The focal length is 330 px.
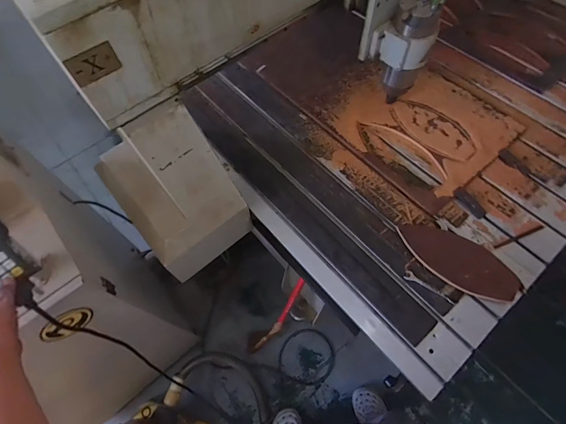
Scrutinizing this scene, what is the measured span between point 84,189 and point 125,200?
115.6cm

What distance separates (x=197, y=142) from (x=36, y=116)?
2035 mm

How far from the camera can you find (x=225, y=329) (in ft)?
4.677

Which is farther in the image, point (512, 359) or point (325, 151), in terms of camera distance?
point (512, 359)

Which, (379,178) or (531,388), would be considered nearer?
(379,178)

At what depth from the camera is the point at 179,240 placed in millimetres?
822

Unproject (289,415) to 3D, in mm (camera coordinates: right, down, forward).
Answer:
(25, 782, 1267)

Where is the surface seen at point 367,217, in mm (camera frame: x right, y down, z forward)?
(228, 14, 890)

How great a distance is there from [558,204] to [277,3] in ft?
2.895

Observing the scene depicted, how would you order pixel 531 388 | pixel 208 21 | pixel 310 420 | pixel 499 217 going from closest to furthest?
pixel 208 21 < pixel 499 217 < pixel 310 420 < pixel 531 388

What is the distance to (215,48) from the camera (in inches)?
27.60

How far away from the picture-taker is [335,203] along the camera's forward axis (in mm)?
917

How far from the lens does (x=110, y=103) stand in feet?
2.049

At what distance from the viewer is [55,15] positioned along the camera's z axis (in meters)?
0.484

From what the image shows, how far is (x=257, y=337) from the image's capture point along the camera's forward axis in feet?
4.760

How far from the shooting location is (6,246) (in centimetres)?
52.5

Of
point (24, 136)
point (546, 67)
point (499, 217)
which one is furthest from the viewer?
point (24, 136)

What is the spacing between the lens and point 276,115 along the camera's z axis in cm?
107.4

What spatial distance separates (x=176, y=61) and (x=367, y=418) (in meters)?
1.359

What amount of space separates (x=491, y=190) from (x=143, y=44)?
2.997 ft

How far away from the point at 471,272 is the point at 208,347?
3.437ft

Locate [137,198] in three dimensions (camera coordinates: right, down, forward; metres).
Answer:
(-0.380, -0.035, 0.864)

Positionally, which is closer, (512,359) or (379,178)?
(379,178)
